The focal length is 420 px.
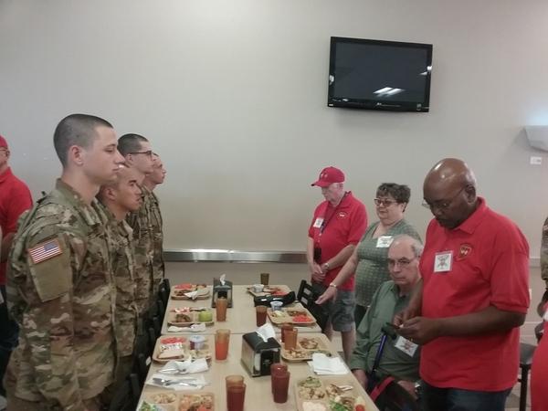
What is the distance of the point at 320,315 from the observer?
2807 mm

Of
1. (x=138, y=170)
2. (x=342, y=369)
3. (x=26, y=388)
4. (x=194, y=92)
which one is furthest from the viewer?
(x=194, y=92)

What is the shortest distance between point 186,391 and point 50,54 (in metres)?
3.35

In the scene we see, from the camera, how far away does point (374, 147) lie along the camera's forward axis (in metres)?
4.21

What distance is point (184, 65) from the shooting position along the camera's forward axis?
389cm

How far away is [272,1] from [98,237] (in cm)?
308

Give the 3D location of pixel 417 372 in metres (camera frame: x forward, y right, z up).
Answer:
(2.20, 0.75, -0.87)

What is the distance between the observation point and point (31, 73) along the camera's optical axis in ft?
12.2

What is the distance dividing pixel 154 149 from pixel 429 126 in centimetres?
274

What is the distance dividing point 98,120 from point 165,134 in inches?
85.3

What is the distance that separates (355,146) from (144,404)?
10.6 ft

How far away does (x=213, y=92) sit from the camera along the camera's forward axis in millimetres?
3943

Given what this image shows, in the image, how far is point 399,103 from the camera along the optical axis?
13.5 ft

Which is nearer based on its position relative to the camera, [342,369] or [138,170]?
[342,369]

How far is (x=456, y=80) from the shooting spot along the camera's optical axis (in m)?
4.28

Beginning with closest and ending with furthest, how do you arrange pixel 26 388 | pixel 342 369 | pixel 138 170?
1. pixel 26 388
2. pixel 342 369
3. pixel 138 170

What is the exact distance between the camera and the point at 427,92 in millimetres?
4141

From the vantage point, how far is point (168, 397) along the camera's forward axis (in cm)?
162

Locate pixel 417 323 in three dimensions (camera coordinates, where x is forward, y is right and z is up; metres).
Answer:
(1.71, 0.59, -0.48)

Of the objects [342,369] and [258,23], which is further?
[258,23]

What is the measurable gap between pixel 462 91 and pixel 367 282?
2.50 m

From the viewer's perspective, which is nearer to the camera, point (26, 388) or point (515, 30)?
point (26, 388)

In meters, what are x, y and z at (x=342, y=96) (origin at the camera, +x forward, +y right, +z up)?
(4.03, 0.65, 1.05)
